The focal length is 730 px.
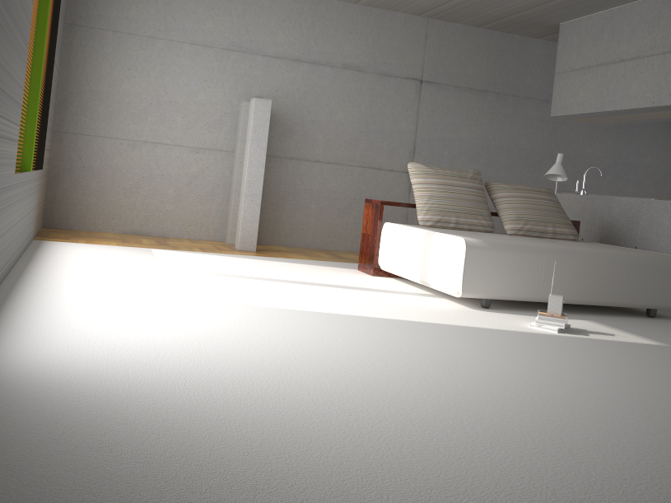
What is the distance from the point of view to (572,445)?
2563 millimetres

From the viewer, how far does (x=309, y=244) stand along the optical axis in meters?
9.18

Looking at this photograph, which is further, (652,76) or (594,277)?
(652,76)

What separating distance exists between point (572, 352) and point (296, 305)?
67.2 inches

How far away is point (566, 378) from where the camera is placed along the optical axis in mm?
3566

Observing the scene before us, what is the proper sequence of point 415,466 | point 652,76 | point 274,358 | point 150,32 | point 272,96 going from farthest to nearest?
point 272,96 → point 150,32 → point 652,76 → point 274,358 → point 415,466

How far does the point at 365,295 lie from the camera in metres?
5.56

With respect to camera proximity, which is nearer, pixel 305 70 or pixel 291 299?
pixel 291 299

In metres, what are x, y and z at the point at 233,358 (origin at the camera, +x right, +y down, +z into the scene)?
(-0.45, 0.46, 3.23)

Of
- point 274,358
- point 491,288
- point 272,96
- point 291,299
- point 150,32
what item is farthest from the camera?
point 272,96

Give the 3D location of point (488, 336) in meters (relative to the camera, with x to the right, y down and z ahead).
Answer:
(0.92, 0.50, 4.44)

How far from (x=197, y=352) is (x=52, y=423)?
1071 mm

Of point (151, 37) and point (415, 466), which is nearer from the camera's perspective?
point (415, 466)

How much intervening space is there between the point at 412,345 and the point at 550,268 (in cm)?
213

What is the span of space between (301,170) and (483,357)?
5566 mm

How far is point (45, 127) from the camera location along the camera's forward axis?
8252mm

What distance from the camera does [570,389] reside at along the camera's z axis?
3.34m

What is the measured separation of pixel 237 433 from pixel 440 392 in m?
1.05

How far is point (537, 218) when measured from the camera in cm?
696

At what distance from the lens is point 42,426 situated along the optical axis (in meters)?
2.18

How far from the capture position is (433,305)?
5.44 metres

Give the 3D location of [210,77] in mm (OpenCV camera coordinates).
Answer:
(-1498, -2075, 8539)

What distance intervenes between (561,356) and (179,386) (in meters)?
2.24
